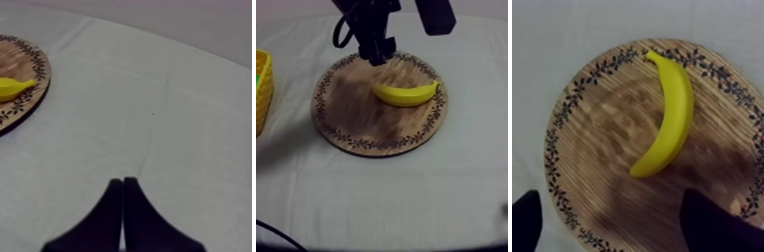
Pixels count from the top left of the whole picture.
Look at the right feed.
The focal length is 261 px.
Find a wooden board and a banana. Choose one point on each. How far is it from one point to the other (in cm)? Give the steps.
Wooden board: pixel (602, 134), depth ≈ 36.6 cm
Banana: pixel (669, 117), depth ≈ 29.3 cm
Difference across the image ≈ 8.1 cm
Depth difference = 36.6 - 29.3 = 7.3 cm
Distance = sqrt(difference across the image^2 + depth difference^2) = sqrt(8.1^2 + 7.3^2) = 10.9 cm
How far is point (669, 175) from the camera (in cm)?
32.6
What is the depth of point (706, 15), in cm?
30.0
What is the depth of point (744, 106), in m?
0.279
